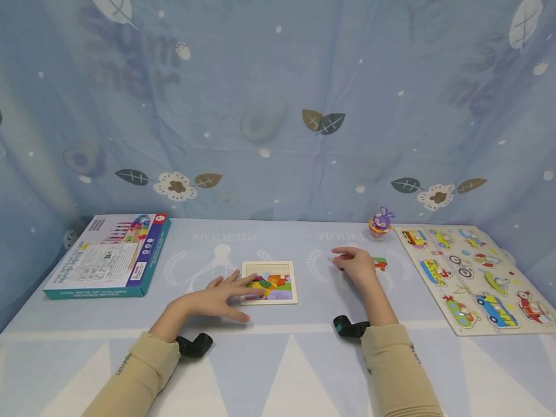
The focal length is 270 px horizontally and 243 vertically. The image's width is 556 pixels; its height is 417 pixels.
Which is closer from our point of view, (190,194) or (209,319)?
(209,319)

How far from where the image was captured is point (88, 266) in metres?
0.525

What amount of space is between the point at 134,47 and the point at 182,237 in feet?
1.387

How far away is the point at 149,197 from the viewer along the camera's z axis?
64.9 centimetres

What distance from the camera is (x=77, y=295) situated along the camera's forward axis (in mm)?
497

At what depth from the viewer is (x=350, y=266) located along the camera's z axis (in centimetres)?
52.9

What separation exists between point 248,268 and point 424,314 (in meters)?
0.355

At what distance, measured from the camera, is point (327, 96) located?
499mm

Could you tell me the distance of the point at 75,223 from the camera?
26.93 inches

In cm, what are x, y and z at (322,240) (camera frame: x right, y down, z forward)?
(10.8, 8.5, 66.4)

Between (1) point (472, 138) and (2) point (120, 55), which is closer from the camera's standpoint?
(2) point (120, 55)

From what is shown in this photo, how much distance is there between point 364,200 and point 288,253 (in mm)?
238

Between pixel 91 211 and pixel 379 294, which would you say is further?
pixel 91 211

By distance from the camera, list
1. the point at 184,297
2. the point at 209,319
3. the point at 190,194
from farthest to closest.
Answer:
the point at 190,194, the point at 209,319, the point at 184,297

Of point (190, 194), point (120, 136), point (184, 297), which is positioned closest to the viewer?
point (184, 297)

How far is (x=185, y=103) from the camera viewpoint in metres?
0.500

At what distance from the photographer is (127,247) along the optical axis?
56.8 cm

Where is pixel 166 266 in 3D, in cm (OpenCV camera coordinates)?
(-23.6, 13.6, 57.8)

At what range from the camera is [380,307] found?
1.473 ft

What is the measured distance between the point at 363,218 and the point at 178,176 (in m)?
0.470

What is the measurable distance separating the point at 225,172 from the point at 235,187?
0.158ft

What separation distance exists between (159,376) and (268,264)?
0.289 meters

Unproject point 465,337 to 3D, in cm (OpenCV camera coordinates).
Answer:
(33.2, 25.4, 48.5)
